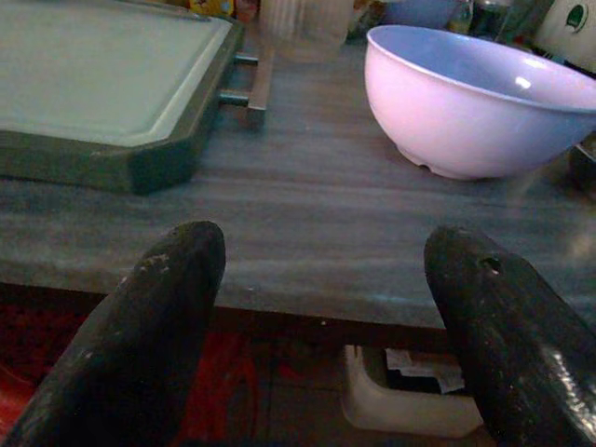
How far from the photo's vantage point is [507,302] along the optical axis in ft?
0.219

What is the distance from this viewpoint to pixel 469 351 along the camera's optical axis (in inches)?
2.89

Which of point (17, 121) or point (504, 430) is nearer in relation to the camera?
point (504, 430)

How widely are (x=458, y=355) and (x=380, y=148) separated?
200 mm

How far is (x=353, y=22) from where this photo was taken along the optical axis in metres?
0.462

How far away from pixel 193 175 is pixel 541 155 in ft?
0.610

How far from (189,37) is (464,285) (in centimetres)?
31.6

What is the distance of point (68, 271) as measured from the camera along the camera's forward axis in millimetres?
144

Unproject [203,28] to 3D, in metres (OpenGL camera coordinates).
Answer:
(-0.088, 0.176, -0.341)

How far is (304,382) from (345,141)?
0.658 meters

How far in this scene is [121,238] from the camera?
15.9 centimetres

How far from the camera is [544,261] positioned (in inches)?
7.86

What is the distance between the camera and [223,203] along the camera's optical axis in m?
0.190

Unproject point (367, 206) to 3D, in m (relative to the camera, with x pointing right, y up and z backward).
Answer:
(0.036, 0.009, -0.208)

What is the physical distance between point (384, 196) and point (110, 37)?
0.240 metres

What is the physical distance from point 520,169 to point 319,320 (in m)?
0.150

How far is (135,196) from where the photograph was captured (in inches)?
7.04

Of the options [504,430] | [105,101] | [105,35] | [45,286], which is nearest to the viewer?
[504,430]

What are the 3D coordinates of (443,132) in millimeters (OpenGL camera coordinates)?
(77, 49, -203)

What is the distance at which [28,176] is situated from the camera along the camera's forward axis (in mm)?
170

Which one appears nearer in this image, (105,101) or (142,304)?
(142,304)

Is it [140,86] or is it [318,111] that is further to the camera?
[318,111]

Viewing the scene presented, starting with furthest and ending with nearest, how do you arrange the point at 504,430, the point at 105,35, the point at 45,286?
the point at 105,35 → the point at 45,286 → the point at 504,430
